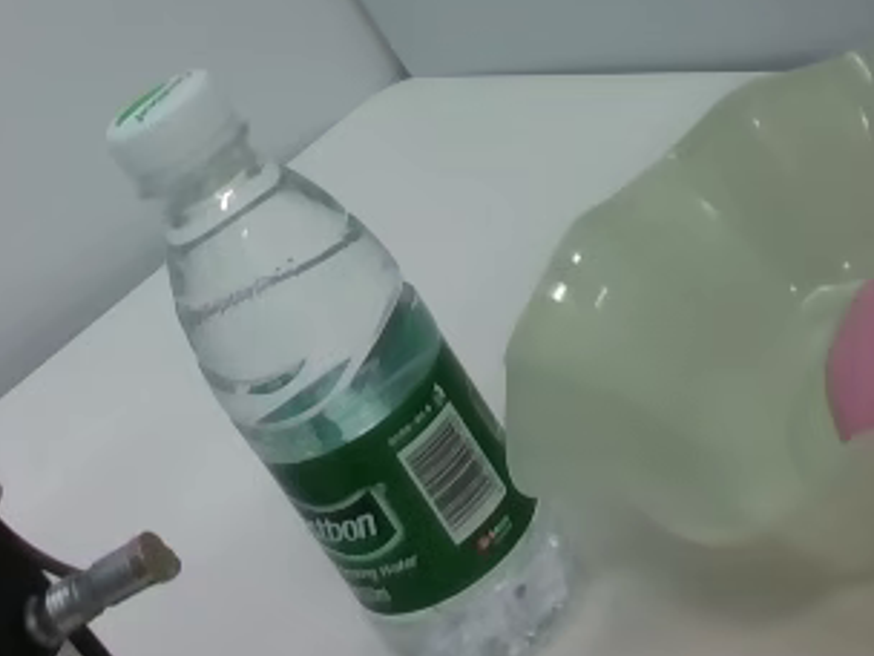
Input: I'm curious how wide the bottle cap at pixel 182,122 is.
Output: 30 mm
